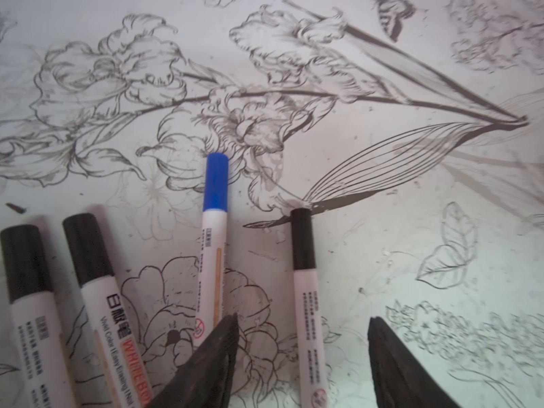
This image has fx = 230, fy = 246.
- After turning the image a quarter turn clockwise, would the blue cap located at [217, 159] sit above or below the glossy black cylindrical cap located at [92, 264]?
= below
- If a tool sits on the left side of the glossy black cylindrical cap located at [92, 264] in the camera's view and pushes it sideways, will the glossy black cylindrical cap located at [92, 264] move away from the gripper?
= no
